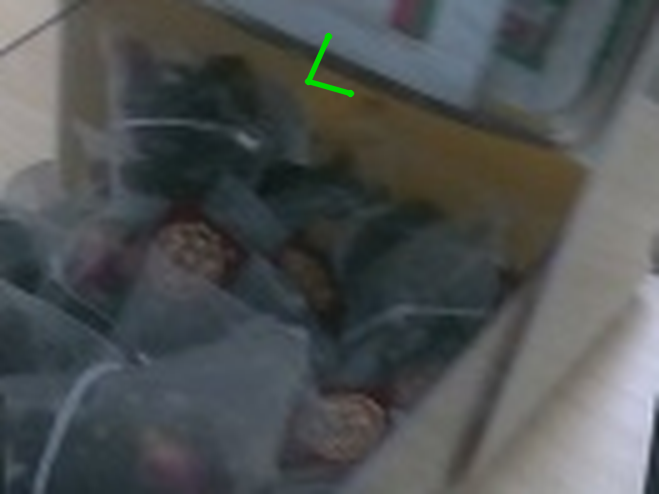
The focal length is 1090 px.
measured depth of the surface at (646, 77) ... 19 cm.
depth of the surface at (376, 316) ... 22 cm.
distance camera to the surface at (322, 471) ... 20 cm.
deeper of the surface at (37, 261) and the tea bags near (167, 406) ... The surface at (37, 261).
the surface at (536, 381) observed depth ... 26 cm.
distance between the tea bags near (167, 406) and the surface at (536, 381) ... 11 cm.
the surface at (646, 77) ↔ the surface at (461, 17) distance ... 3 cm.
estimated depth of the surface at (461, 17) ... 18 cm.
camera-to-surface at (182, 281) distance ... 21 cm.
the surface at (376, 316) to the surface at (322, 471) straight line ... 4 cm.
